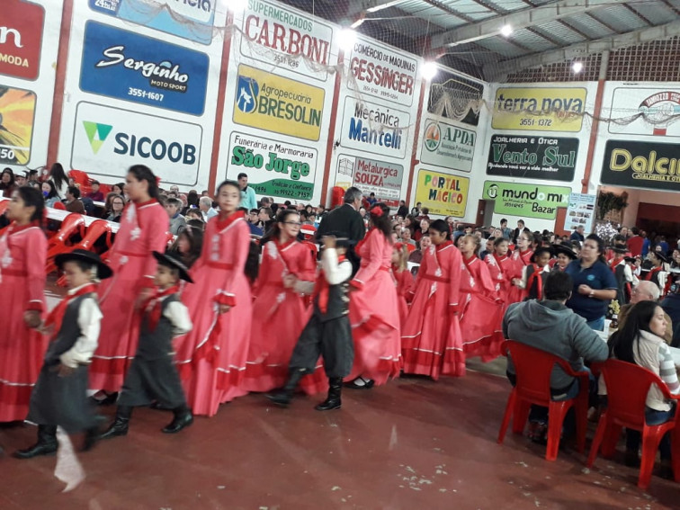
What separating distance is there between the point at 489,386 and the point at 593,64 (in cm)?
1622

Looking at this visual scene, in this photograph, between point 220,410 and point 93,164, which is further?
point 93,164

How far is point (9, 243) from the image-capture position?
11.6ft

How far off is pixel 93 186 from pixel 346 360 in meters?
7.75

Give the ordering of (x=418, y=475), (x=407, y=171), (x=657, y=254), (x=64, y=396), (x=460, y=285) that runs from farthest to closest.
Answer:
(x=407, y=171) > (x=657, y=254) > (x=460, y=285) > (x=418, y=475) > (x=64, y=396)

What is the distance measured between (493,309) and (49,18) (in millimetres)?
9196

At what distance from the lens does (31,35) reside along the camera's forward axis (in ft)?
37.2

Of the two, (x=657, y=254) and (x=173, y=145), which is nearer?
(x=657, y=254)

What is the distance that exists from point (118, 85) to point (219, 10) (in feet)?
8.96

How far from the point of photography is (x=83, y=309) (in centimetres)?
316

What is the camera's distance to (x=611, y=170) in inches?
763

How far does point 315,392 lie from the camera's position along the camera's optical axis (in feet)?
16.4

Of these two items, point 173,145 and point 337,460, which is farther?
point 173,145

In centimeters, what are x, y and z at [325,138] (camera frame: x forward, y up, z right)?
(1662, 286, -37)

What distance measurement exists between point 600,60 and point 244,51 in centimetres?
1078

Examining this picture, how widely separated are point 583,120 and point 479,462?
17.6 metres

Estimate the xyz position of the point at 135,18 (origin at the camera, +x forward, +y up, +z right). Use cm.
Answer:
(1245, 437, -378)

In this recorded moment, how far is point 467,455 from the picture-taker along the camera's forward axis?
4168mm

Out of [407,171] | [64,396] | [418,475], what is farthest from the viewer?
[407,171]

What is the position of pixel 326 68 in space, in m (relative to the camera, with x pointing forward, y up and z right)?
(14.90, 4.11, -0.29)

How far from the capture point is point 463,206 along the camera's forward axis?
70.5 ft

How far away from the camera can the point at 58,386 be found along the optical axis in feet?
10.4

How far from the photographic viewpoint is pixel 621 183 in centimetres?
1917
